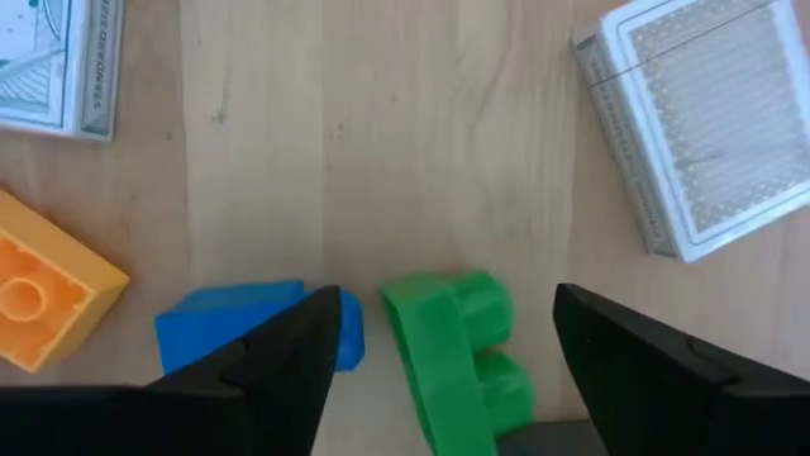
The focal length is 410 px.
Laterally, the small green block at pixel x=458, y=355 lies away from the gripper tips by 5 mm to the right.
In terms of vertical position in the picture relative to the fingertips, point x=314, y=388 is further down.
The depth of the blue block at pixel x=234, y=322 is 118 mm.
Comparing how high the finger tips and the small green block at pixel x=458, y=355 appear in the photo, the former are higher.
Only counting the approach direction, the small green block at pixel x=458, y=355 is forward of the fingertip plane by 9 mm.
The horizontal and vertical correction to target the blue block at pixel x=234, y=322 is 60 mm to the left and 10 mm down.
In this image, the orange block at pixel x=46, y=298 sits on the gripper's left.
